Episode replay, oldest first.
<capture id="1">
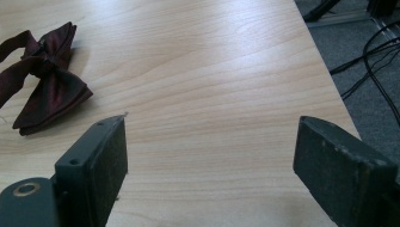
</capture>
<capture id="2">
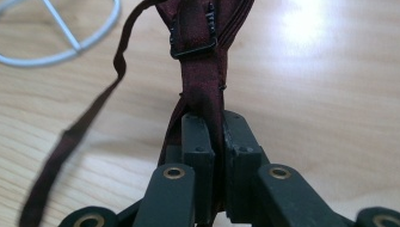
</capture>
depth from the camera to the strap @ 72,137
0.182 meters.
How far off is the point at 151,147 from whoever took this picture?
0.176 meters.
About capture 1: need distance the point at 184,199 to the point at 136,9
0.220 meters.
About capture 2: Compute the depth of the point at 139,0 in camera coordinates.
0.270 meters.
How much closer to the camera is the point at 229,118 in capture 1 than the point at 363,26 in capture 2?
0.076 meters.
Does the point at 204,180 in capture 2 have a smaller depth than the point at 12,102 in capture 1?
Yes.
